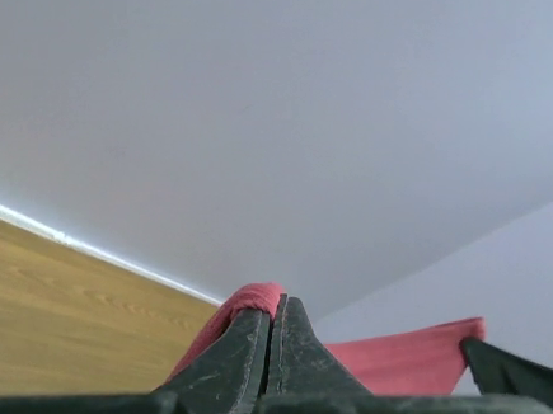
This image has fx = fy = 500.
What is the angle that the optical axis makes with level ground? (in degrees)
24 deg.
